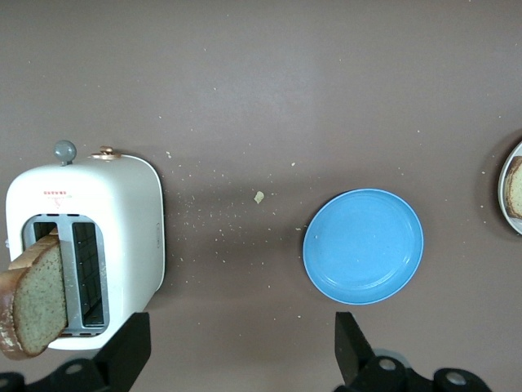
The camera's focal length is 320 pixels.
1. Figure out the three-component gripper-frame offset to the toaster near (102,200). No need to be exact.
left by 17cm; up by 5cm; forward by 18cm
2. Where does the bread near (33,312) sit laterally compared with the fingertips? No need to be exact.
left by 22cm
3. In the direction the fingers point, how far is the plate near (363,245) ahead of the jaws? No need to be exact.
36cm
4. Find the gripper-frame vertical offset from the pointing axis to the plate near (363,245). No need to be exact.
down by 5cm
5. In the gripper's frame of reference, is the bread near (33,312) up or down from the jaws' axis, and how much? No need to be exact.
down by 6cm
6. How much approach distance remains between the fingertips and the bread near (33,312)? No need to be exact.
14cm
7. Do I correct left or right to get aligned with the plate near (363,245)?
right
